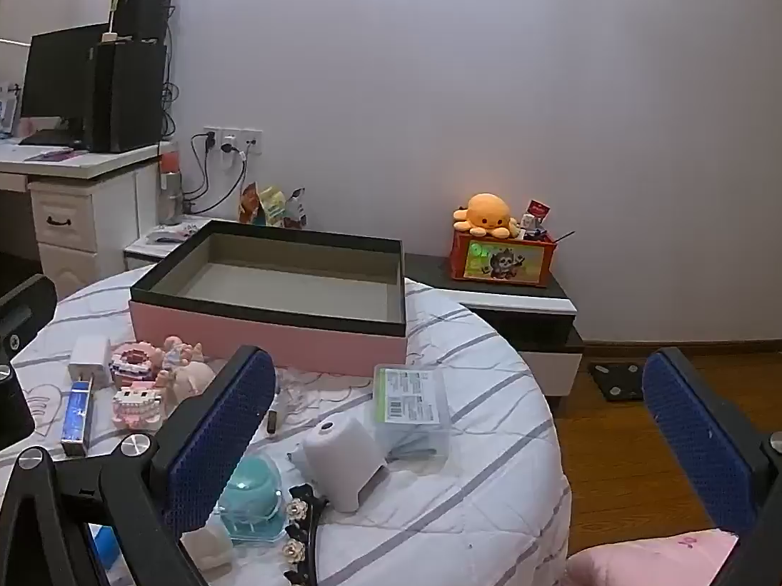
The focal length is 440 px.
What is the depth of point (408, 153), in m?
1.523
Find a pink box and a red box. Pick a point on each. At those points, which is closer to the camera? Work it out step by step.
Pink box: pixel (312, 299), depth ≈ 50.9 cm
Red box: pixel (510, 260), depth ≈ 143.8 cm
Compare the depths: 50.9 < 143.8
Closer to the camera: pink box
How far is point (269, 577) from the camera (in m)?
0.172
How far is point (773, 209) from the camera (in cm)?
171.8
